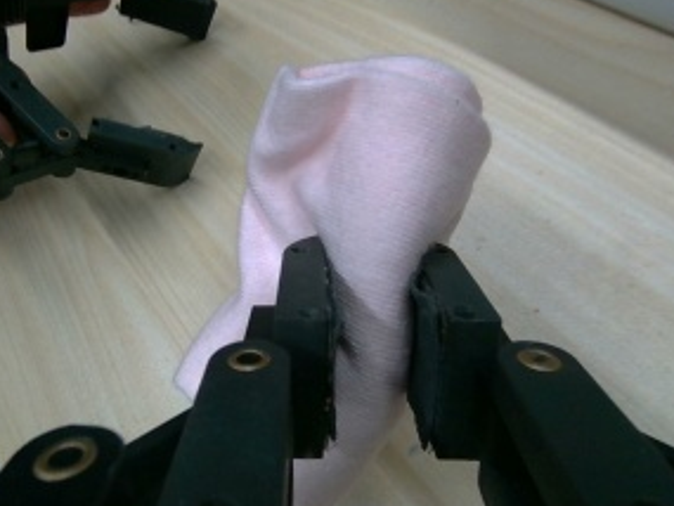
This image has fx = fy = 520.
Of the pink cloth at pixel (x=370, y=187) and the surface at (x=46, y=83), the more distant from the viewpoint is the surface at (x=46, y=83).
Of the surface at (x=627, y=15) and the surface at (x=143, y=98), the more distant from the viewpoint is the surface at (x=143, y=98).
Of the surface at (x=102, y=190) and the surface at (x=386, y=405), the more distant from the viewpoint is the surface at (x=102, y=190).
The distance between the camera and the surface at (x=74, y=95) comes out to 25.6 centimetres.
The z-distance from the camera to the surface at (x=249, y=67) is 22.9 centimetres.
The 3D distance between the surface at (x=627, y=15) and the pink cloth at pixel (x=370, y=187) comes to 15.4 centimetres.
